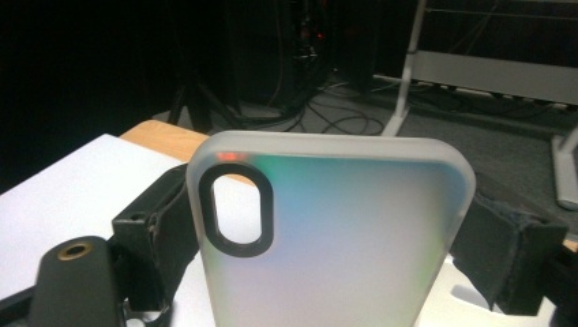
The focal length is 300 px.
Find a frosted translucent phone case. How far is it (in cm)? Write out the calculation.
Location: (327, 239)
Endpoints: (195, 228), (458, 228)
Span in the image = 458 − 195 = 263 px
Real span ≈ 6.6 cm
Distance = focal length × real span ÷ span in the image = 300 × 6.6 ÷ 263 = 7.5 cm
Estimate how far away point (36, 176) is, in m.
0.465
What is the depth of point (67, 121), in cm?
107.3
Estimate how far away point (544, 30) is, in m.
1.306
